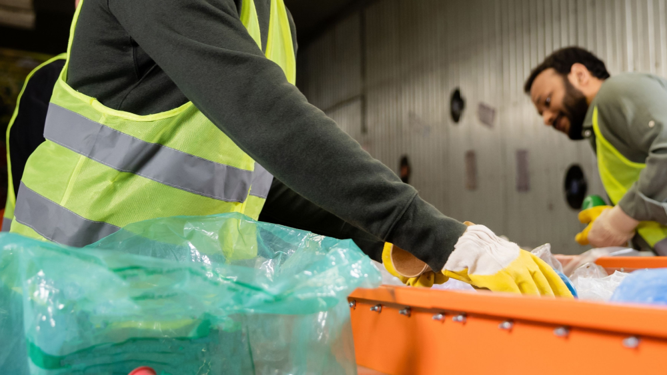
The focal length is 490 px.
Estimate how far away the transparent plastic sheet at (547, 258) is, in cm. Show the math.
Opposite edges: (532, 250), (562, 271)
True size ≈ 10.2 cm
Apparent size = √((562 - 532)² + (271 - 250)²) = 37 px
Distance = focal length × true size / apparent size = 490 × 10.2 / 37 = 135.1 cm
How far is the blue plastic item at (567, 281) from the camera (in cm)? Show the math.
Opposite edges: (556, 269), (577, 298)
True size ≈ 6.1 cm
Apparent size = √((577 - 556)² + (298 - 269)²) = 36 px
Distance = focal length × true size / apparent size = 490 × 6.1 / 36 = 83.0 cm
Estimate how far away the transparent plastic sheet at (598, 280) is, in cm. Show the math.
Opposite edges: (569, 277), (625, 276)
True size ≈ 11.8 cm
Apparent size = √((625 - 569)² + (277 - 276)²) = 56 px
Distance = focal length × true size / apparent size = 490 × 11.8 / 56 = 103.2 cm
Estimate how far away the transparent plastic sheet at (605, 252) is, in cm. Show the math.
Opposite edges: (563, 272), (636, 250)
True size ≈ 25.4 cm
Apparent size = √((636 - 563)² + (272 - 250)²) = 76 px
Distance = focal length × true size / apparent size = 490 × 25.4 / 76 = 163.8 cm
